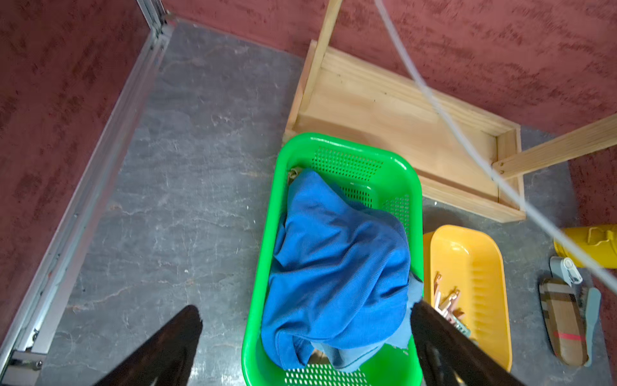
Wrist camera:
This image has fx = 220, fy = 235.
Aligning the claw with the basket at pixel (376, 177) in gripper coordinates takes 0.146 meters right and 0.093 meters down.
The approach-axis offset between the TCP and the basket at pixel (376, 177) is 0.353 meters.
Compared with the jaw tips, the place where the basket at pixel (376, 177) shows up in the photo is higher.
